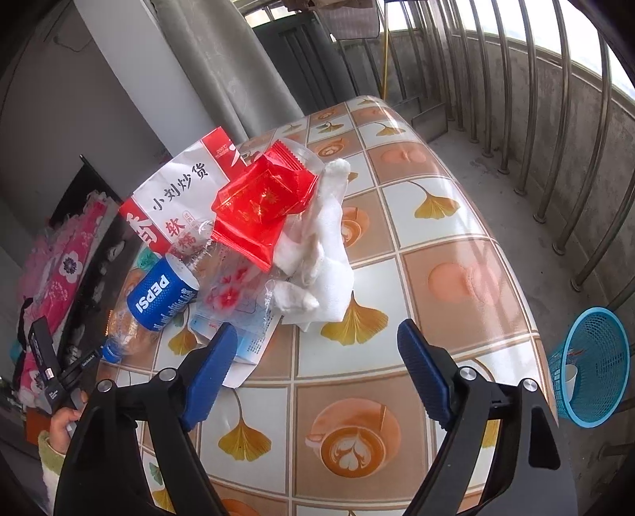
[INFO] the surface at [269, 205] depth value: 0.181 meters
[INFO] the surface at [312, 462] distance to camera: 0.131 meters
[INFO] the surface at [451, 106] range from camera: 1.069 meters
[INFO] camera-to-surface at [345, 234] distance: 0.250 meters
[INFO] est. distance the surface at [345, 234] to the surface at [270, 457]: 0.219 meters
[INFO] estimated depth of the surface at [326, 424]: 0.147 meters
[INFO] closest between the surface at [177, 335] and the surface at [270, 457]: The surface at [270, 457]
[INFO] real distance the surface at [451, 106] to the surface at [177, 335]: 1.628 meters
